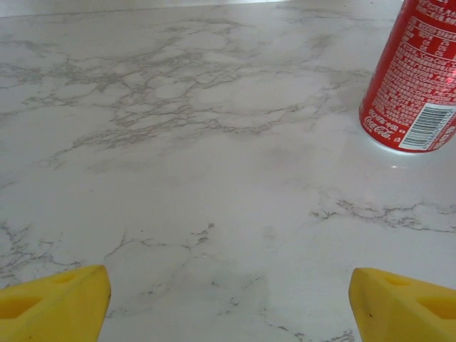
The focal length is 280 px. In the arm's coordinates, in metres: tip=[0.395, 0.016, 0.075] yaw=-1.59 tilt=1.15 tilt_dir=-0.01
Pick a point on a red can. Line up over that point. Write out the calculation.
Red can: pixel (407, 110)
Where the gripper would land: (234, 326)
Offset right in the picture: about 0.114 m
Offset up in the picture: about 0.115 m
Picture right, in the arm's axes = (cos(yaw), sin(yaw)) = (cos(-1.59), sin(-1.59)) = (-0.019, -1.000)
Picture up, in the arm's axes = (-sin(yaw), cos(yaw)) = (1.000, -0.019)
Move = offset right * picture right + offset up * picture up = 0.114 * (-0.019, -1.000) + 0.115 * (1.000, -0.019) = (0.113, -0.116) m
Target = tip + move = (0.395, 0.016) + (0.113, -0.116) = (0.508, -0.100) m
Distance to move = sqrt(0.113^2 + (-0.116)^2) = 0.162 m
Lined up already (within 0.02 m)? 0.162 >= 0.02, so no
